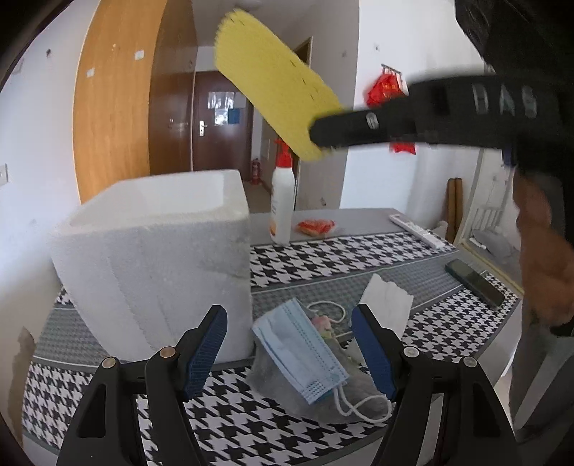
> is the pale blue face mask @ x=301, y=351 nearer to camera compared to the houndstooth cloth @ x=359, y=255
Yep
> what is distance between the box @ x=154, y=258 and the dark phone @ x=474, y=283
[centimeters]
A straight line from the box @ x=154, y=258 to the dark phone @ x=474, y=283 would be 51.8 centimetres long.
> Estimate how far from the lens the box @ x=154, y=258 is. [centimeters]
Looking through the camera, the box @ x=154, y=258 is about 12.9 centimetres away.
> Is the dark phone @ x=474, y=283 nearer the camera than the point at x=265, y=393 is?
Nope
> Camera distance of the grey pouch @ x=324, y=401 (centimeters)?
The distance between the lens and the grey pouch @ x=324, y=401 is 14.7 centimetres.
> depth check: the point at x=317, y=120 vs the point at x=167, y=206, which is farther
Between the point at x=167, y=206 and the point at x=317, y=120, the one that lies farther from the camera is the point at x=167, y=206.
